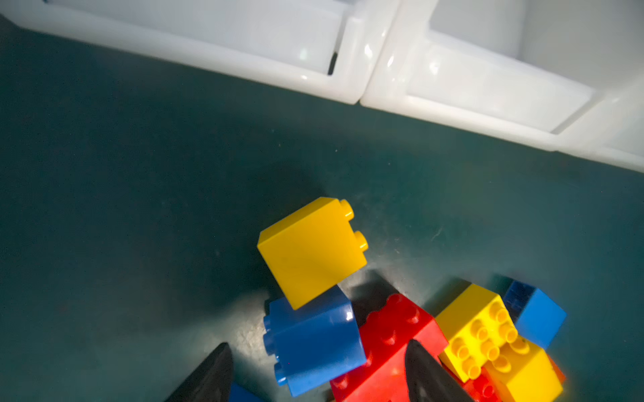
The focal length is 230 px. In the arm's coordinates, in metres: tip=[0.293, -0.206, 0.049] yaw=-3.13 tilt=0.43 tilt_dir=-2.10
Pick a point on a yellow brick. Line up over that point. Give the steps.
Yellow brick: at (522, 372)
Where the gripper would land: (316, 326)
Gap right in the image ≈ 0.130 m
Gap up in the image ≈ -0.049 m
Image right, in the arm's axes = (cos(yaw), sin(yaw)) = (cos(-3.13), sin(-3.13)) = (-1.000, -0.012)
Image up, in the arm's axes = (-sin(yaw), cos(yaw)) = (0.012, -1.000)
Move = gap right · image right + gap up · image up = 0.130 · (-1.000, -0.012) + (-0.049) · (0.012, -1.000) = (-0.131, 0.047) m
New position = tip + move = (0.293, -0.206) + (-0.131, 0.047) = (0.162, -0.159) m
Length of the move = √((-0.131)² + 0.047²) = 0.139 m
Lined up before the move (within 0.02 m)? 0.139 ≥ 0.02, so no
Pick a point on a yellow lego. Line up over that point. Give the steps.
Yellow lego: at (312, 249)
Where the gripper would land: (316, 326)
Gap right in the image ≈ -0.002 m
Gap up in the image ≈ 0.034 m
Image right, in the arm's axes = (cos(yaw), sin(yaw)) = (cos(-3.13), sin(-3.13)) = (-1.000, -0.012)
Image up, in the arm's axes = (-sin(yaw), cos(yaw)) = (0.012, -1.000)
Move = gap right · image right + gap up · image up = -0.002 · (-1.000, -0.012) + 0.034 · (0.012, -1.000) = (0.002, -0.034) m
New position = tip + move = (0.293, -0.206) + (0.002, -0.034) = (0.295, -0.240) m
Length of the move = √(0.002² + (-0.034)²) = 0.034 m
Lined up before the move (within 0.02 m)? 0.034 ≥ 0.02, so no
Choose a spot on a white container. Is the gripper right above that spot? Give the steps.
White container: at (273, 42)
Where the gripper would land: (316, 326)
Gap right in the image ≈ -0.016 m
Gap up in the image ≈ 0.106 m
Image right, in the arm's axes = (cos(yaw), sin(yaw)) = (cos(-3.13), sin(-3.13)) = (-1.000, -0.012)
Image up, in the arm's axes = (-sin(yaw), cos(yaw)) = (0.012, -1.000)
Move = gap right · image right + gap up · image up = -0.016 · (-1.000, -0.012) + 0.106 · (0.012, -1.000) = (0.017, -0.106) m
New position = tip + move = (0.293, -0.206) + (0.017, -0.106) = (0.310, -0.312) m
Length of the move = √(0.017² + (-0.106)²) = 0.107 m
Lined up (within 0.02 m)? 0.107 ≥ 0.02, so no
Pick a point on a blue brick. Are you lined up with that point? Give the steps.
Blue brick: at (537, 316)
Where the gripper would land: (316, 326)
Gap right in the image ≈ 0.163 m
Gap up in the image ≈ -0.027 m, after correcting for the viewing angle (in raw pixels, the point is above the landing spot)
Image right, in the arm's axes = (cos(yaw), sin(yaw)) = (cos(-3.13), sin(-3.13)) = (-1.000, -0.012)
Image up, in the arm's axes = (-sin(yaw), cos(yaw)) = (0.012, -1.000)
Move = gap right · image right + gap up · image up = 0.163 · (-1.000, -0.012) + (-0.027) · (0.012, -1.000) = (-0.163, 0.025) m
New position = tip + move = (0.293, -0.206) + (-0.163, 0.025) = (0.130, -0.181) m
Length of the move = √((-0.163)² + 0.025²) = 0.165 m
Lined up (within 0.02 m)? 0.165 ≥ 0.02, so no
